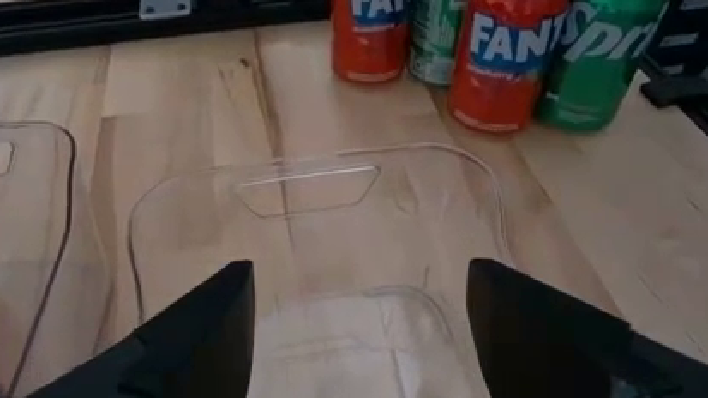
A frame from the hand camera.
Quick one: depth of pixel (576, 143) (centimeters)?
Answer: Its depth is about 44.7 cm.
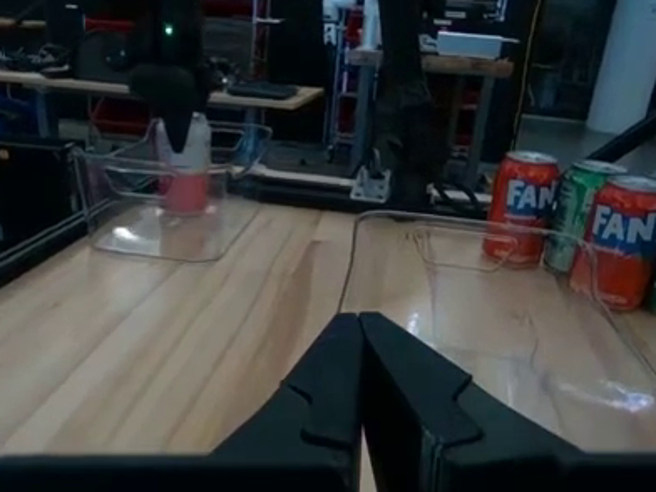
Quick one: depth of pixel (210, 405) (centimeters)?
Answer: Its depth is about 35.9 cm.
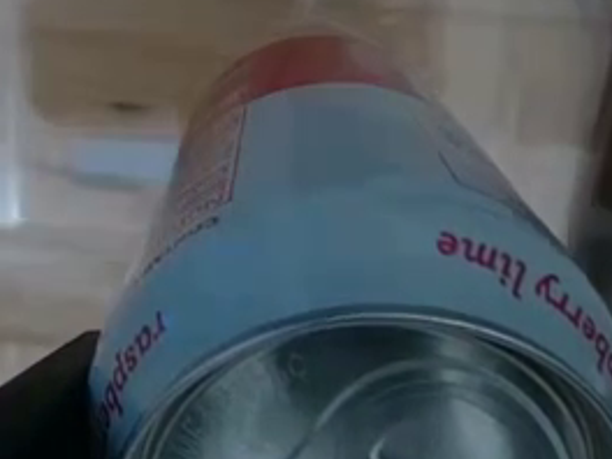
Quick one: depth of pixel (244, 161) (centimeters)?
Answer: Its depth is about 9.8 cm.
